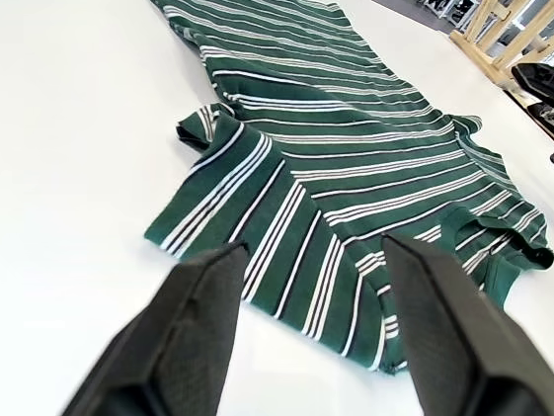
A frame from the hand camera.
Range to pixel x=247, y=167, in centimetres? 20.1 centimetres
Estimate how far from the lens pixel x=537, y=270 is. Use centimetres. 31.7 centimetres
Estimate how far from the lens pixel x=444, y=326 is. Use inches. 2.3 inches
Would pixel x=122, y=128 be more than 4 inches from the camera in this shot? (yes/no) yes
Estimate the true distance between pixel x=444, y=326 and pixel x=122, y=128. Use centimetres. 20.8 centimetres
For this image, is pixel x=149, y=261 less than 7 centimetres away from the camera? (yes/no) no
